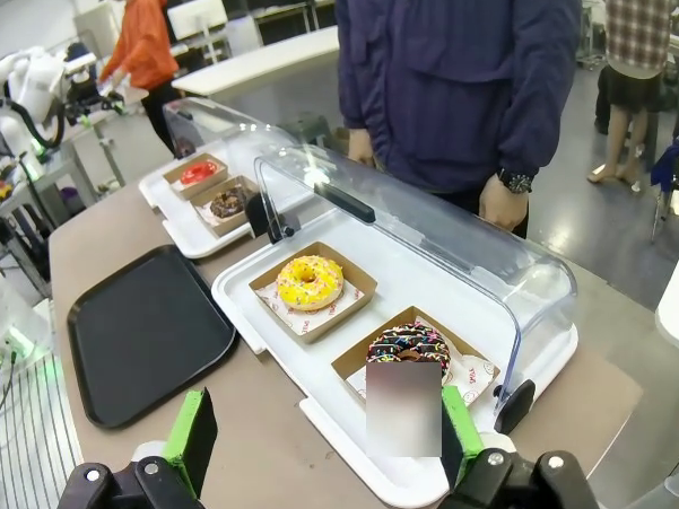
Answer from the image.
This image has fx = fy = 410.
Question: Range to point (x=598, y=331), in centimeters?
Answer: It's 132.8 centimeters away.

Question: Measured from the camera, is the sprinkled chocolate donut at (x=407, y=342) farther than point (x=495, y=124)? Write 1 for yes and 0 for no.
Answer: 0

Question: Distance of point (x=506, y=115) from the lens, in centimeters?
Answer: Estimated at 61.8 centimeters.

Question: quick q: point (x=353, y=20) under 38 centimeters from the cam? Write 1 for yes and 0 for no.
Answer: 0

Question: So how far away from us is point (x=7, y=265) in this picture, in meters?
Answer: I'd estimate 2.239 meters.

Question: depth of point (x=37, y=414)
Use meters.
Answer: Maybe 0.672 meters.

